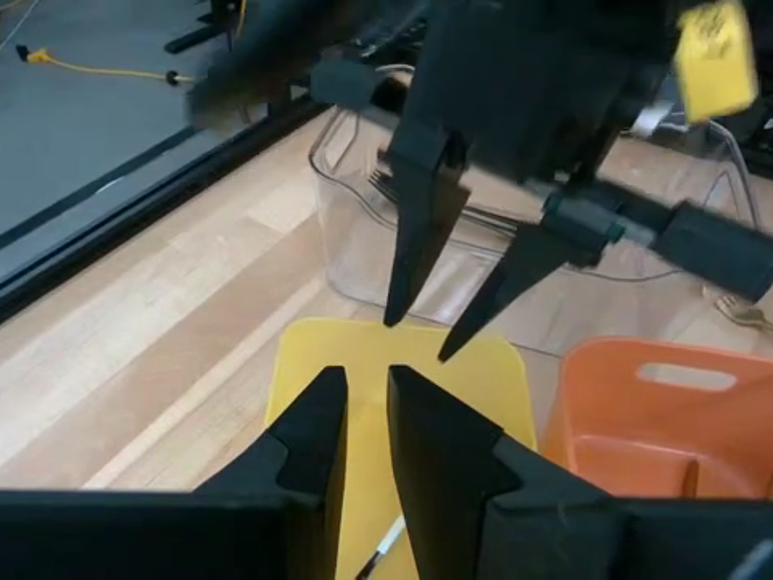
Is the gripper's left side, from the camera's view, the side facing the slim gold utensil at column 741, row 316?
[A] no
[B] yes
[A]

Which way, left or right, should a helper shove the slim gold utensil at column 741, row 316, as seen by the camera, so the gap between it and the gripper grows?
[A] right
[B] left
[A]

